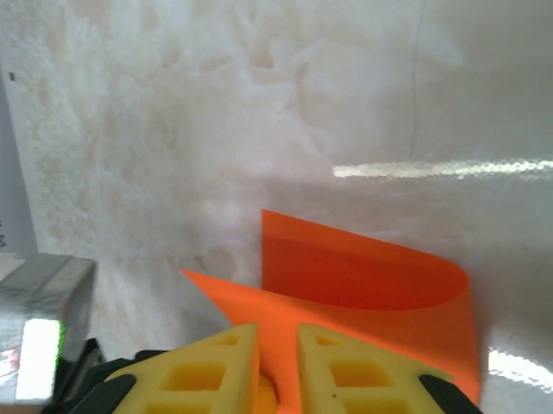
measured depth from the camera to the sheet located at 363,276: 121mm
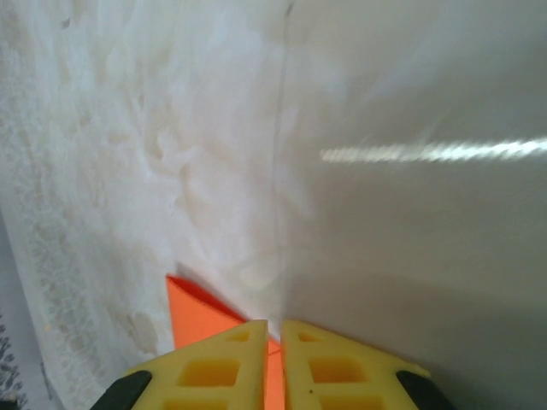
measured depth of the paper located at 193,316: 127mm
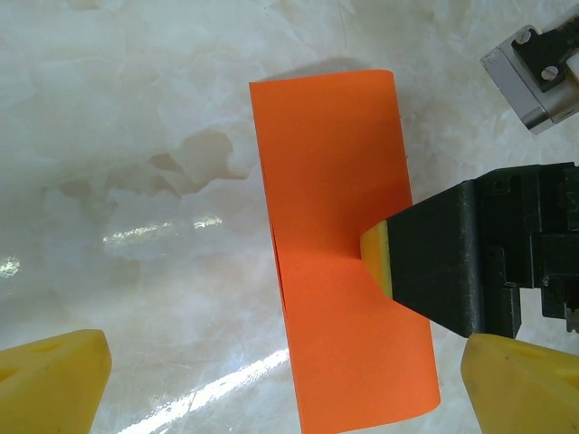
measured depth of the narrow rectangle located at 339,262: 198mm
